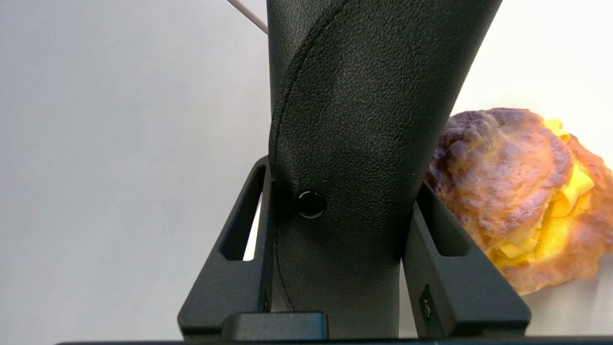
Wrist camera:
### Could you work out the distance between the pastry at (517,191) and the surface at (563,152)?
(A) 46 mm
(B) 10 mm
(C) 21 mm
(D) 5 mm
C

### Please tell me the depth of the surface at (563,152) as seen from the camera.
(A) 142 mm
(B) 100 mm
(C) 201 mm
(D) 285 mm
B

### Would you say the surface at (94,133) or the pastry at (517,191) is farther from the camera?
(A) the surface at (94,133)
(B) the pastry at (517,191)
A

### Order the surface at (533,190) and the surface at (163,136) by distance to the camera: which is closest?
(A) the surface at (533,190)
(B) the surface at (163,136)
A

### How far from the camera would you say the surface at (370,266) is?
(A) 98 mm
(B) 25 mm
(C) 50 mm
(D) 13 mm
A

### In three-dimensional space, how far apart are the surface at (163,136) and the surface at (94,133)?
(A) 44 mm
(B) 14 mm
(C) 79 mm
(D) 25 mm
A

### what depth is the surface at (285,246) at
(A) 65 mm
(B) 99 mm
B

